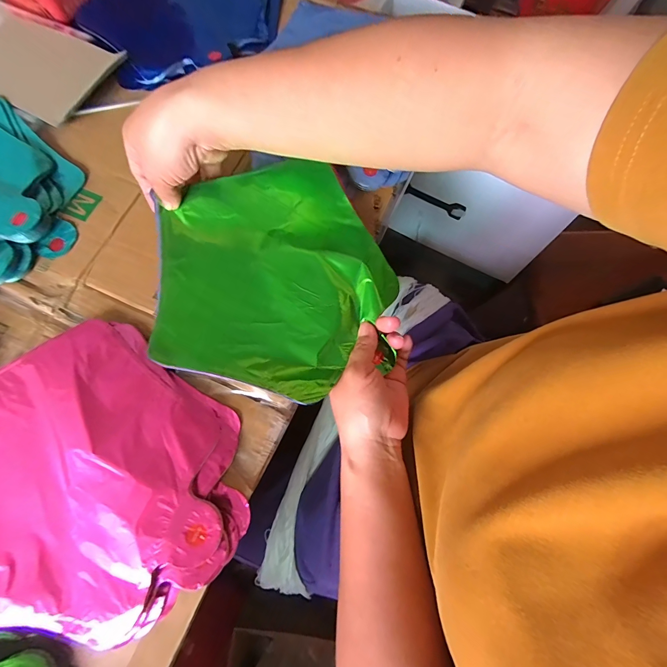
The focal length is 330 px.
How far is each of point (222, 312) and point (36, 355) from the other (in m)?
0.16

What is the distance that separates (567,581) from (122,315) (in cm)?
37.3

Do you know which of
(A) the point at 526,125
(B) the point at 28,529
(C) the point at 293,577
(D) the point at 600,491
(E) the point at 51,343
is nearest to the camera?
(D) the point at 600,491

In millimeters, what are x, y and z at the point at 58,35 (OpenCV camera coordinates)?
(-343, -370, 412)

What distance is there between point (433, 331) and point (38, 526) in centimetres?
46.9

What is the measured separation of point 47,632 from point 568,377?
396 millimetres

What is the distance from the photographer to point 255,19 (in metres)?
0.41

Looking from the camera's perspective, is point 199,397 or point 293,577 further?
point 293,577

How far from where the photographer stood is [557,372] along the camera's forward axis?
0.18 meters

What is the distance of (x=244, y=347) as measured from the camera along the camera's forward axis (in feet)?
0.99

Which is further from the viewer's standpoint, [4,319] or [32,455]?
[4,319]

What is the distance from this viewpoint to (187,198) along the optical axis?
0.32 metres

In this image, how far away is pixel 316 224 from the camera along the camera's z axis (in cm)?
32.8

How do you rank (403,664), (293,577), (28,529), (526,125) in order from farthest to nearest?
(293,577)
(28,529)
(403,664)
(526,125)

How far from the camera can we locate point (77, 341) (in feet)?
0.97

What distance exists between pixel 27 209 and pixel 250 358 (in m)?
0.27

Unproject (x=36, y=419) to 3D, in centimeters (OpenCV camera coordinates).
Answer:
(-25.0, 7.2, 27.9)

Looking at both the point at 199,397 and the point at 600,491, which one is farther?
the point at 199,397

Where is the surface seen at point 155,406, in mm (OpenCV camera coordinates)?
(-152, 62, 283)

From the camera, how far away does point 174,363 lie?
0.30 metres

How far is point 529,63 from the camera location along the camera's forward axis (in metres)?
0.17

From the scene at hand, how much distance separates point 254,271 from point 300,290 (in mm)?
49

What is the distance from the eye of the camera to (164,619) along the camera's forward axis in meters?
0.25
